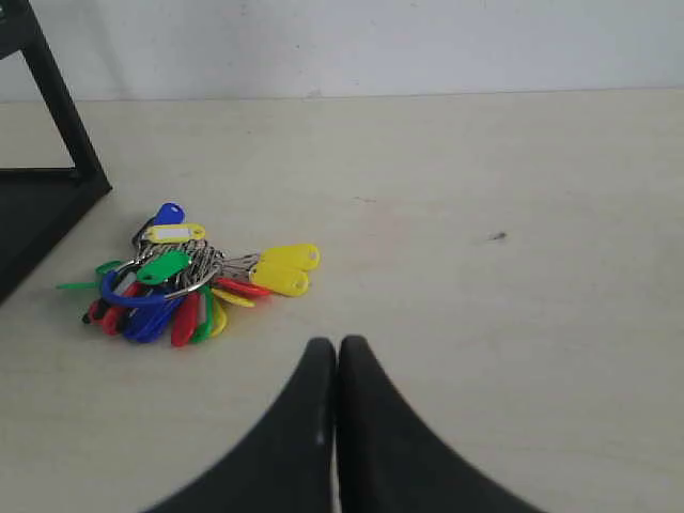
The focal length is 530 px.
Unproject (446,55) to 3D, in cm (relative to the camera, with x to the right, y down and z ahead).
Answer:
(12.8, -21.6, 63.9)

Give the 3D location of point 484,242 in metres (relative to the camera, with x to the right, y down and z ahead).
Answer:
(0.115, 0.006, 0.420)

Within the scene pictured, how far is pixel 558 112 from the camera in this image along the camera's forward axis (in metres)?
0.591

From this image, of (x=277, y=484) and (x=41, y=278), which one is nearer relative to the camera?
(x=277, y=484)

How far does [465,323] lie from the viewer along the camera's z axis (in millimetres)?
353

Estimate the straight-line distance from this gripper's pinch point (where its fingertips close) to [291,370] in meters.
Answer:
0.229

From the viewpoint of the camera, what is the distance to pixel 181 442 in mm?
306

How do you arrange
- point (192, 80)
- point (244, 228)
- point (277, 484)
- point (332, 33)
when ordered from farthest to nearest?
point (192, 80), point (332, 33), point (244, 228), point (277, 484)

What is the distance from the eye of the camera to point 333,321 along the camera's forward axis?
0.370 meters

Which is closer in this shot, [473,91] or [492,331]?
[492,331]

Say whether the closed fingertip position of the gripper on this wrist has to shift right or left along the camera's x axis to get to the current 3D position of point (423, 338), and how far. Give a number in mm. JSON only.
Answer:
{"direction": "right", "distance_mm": 55}

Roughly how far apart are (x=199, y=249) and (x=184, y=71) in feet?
1.308

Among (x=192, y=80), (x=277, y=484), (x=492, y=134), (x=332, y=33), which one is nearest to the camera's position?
(x=277, y=484)

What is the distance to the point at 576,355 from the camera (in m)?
0.322

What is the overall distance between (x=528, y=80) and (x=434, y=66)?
0.113m

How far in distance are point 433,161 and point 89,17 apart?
1.726 feet

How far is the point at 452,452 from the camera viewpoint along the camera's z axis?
0.237 ft

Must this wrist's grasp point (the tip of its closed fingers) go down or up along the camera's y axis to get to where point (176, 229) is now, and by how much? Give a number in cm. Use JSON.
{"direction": "up", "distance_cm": 3.6}

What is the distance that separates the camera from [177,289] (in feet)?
1.285

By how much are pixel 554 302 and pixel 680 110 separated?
1.126ft

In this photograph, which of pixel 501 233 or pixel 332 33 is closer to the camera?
pixel 501 233

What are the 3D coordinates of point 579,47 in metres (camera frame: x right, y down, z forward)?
(0.270, -0.210, 0.600)

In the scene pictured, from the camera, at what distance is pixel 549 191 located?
0.466 m

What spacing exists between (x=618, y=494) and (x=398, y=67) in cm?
53.1

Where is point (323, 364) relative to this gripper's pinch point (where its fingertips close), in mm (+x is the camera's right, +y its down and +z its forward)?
(-3, -7, -20)

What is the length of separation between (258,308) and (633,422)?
0.245 meters

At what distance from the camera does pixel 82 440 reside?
0.315 m
